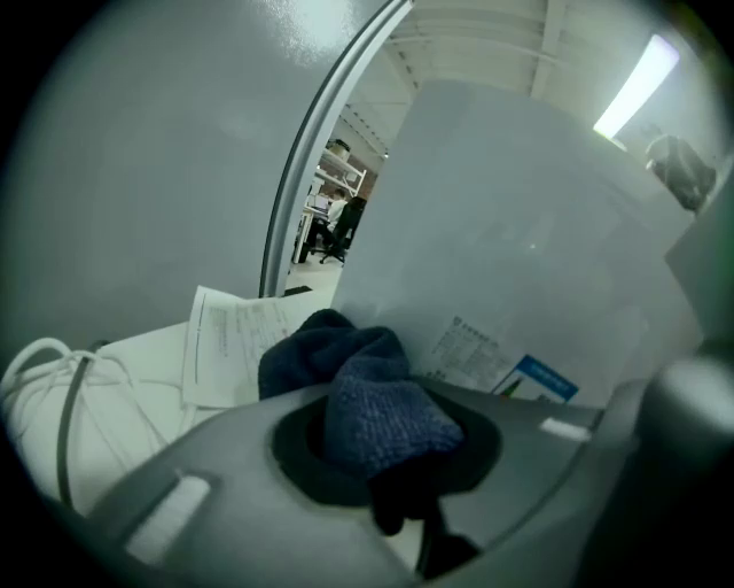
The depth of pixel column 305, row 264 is 227 cm.
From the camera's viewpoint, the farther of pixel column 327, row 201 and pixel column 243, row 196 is pixel column 327, row 201.
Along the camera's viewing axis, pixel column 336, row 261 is 288 cm out.
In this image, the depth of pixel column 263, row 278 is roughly 32 cm.
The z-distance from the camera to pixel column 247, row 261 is 26 cm.
